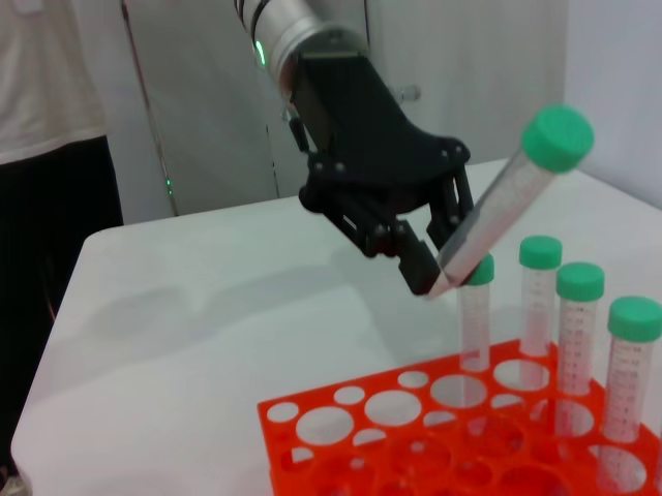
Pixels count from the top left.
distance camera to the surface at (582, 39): 76.3 centimeters
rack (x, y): (341, 424)
